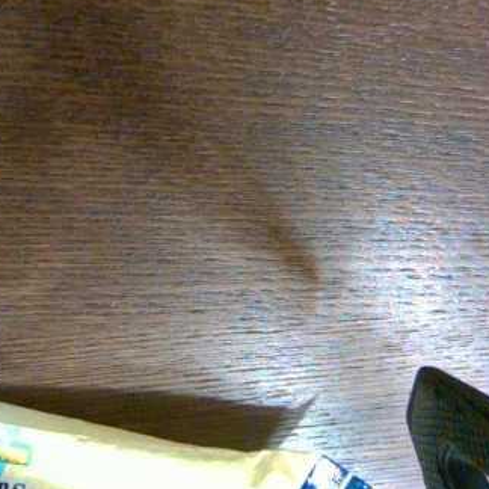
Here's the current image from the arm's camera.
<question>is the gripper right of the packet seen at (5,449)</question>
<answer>Yes.</answer>
